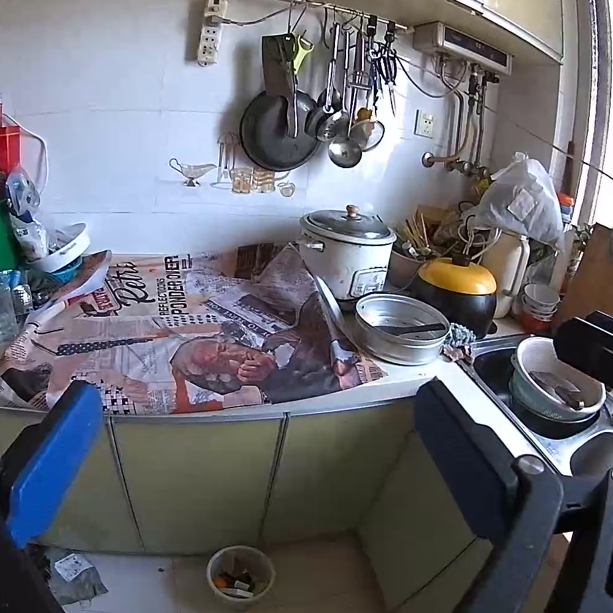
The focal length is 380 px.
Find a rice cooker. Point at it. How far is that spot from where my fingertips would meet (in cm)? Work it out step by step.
Where the fingertips would meet: pixel (257, 376), depth ≈ 13.1 cm
Rice cooker: pixel (346, 257), depth ≈ 85.3 cm
Forward = object depth - fingertip depth = 85.3 - 13.1 = 72.2 cm
Right of the fingertips ≈ 20.3 cm
Down from the fingertips ≈ -8.3 cm
Straight-line distance = sqrt(forward^2 + right^2 + down^2) = sqrt(72.2^2 + 20.3^2 + (-8.3)^2) = 75.5 cm
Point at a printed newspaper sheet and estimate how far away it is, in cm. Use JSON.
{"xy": [196, 337], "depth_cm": 76.5}
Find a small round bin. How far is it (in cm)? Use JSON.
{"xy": [240, 577], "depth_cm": 79.3}
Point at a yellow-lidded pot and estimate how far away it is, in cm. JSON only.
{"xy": [457, 288], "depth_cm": 82.9}
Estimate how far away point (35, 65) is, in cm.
76.6
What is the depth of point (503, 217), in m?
0.853
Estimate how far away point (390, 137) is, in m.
1.056
